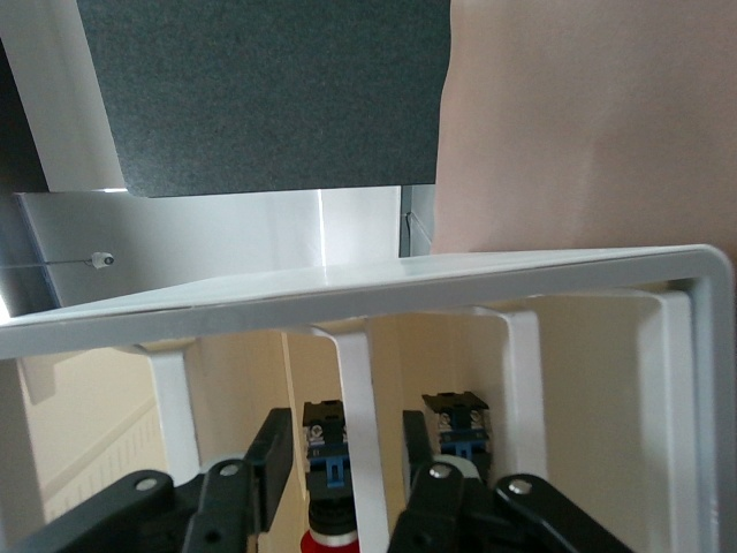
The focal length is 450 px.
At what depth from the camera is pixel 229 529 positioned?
8.7cm

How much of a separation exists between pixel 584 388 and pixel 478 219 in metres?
0.265

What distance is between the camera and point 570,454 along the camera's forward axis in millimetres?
250

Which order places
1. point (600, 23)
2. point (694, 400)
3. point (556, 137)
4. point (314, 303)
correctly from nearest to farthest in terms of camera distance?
point (314, 303) → point (694, 400) → point (600, 23) → point (556, 137)

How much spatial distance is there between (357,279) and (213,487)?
88 mm

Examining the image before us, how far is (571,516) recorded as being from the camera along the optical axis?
9.8 centimetres

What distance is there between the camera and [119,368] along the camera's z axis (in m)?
0.237

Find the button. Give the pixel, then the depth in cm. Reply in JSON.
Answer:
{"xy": [328, 462], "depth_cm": 21.8}

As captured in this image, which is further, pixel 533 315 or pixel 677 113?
pixel 677 113

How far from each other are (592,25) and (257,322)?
26.3cm

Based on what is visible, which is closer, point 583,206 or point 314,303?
point 314,303

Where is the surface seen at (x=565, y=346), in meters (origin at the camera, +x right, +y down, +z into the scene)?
(0.102, 0.034, 0.235)

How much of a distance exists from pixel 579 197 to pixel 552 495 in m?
0.233

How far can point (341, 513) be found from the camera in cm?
22.3

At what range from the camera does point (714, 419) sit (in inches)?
7.13

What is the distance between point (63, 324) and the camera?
0.150 meters

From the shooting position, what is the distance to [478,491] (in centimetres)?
11.7

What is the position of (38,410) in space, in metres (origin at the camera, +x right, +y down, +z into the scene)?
(-0.131, 0.051, 0.174)
